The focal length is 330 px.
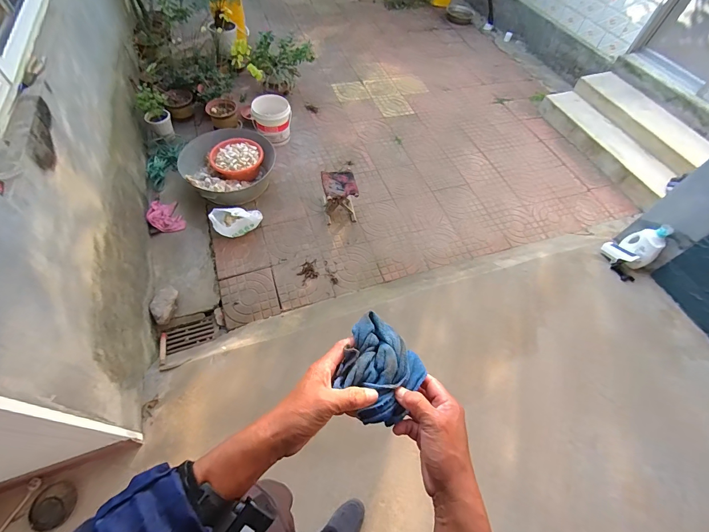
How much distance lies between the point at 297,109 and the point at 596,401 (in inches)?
106.69

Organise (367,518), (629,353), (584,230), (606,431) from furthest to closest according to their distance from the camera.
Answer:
(584,230)
(629,353)
(606,431)
(367,518)

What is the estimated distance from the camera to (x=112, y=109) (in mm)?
1854

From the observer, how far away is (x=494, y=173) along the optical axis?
2.52 meters

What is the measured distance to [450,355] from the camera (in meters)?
1.50

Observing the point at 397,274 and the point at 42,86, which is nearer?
the point at 42,86

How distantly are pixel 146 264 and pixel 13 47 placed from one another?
1012 mm

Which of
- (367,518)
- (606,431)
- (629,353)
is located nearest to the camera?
(367,518)

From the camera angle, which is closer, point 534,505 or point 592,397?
point 534,505

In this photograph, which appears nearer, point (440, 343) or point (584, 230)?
point (440, 343)

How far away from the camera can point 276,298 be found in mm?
1797

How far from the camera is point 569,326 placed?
172.9cm

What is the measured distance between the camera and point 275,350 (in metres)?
1.51

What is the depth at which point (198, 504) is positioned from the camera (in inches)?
12.15

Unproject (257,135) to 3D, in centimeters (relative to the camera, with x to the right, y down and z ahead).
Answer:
(-70.8, -95.2, 238.0)

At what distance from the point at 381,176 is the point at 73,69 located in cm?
173.7

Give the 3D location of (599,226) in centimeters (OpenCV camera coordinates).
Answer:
(176.6, -28.7, 235.1)

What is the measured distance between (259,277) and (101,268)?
73.6cm

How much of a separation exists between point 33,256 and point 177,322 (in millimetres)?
811

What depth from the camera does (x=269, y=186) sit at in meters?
2.24

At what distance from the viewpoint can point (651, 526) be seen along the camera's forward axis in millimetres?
1273

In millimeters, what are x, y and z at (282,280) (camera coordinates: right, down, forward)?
(-410, 81, 1858)

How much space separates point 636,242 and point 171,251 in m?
2.72
